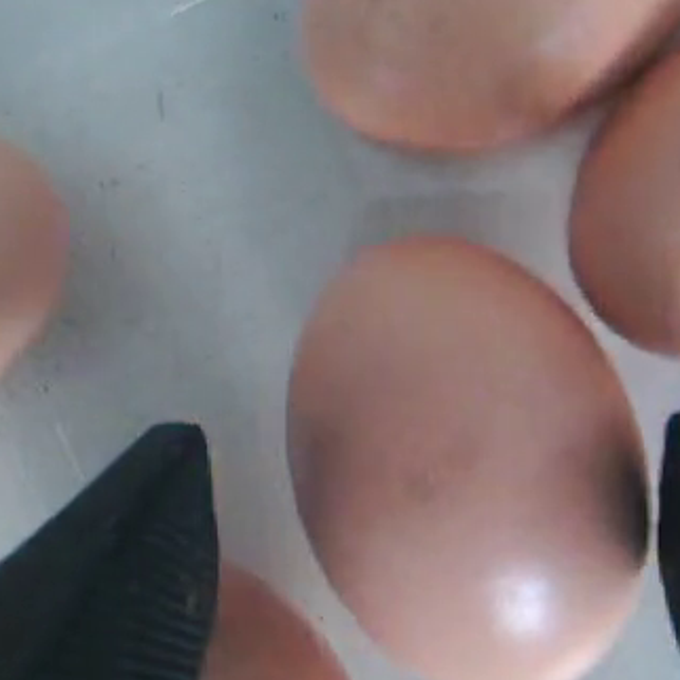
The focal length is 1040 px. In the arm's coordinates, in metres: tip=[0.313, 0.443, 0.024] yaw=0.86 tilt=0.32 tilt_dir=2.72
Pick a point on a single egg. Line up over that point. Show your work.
Single egg: at (467, 467)
Where the gripper would land: (434, 495)
Gap right in the picture ~ 0.004 m
Gap up in the picture ~ 0.007 m
Picture right, in the arm's axes = (cos(yaw), sin(yaw)) = (cos(0.86), sin(0.86)) = (0.652, 0.758)
Picture up, in the arm's axes = (-sin(yaw), cos(yaw)) = (-0.758, 0.652)
Move = gap right * picture right + gap up * picture up = 0.004 * (0.652, 0.758) + 0.007 * (-0.758, 0.652) = (-0.003, 0.008) m
Target = tip + move = (0.313, 0.443) + (-0.003, 0.008) = (0.310, 0.451) m
Length of the move = sqrt((-0.003)**2 + 0.008**2) = 0.009 m
Lined up already (within 0.02 m)? 0.009 < 0.02, so yes
